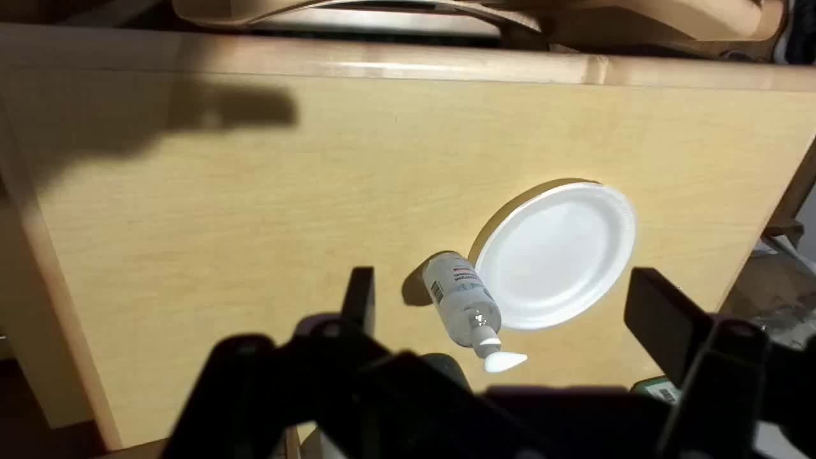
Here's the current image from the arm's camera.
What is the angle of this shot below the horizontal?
54 deg.
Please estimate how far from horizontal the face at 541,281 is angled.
3 deg.
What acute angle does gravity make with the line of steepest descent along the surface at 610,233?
70 deg.
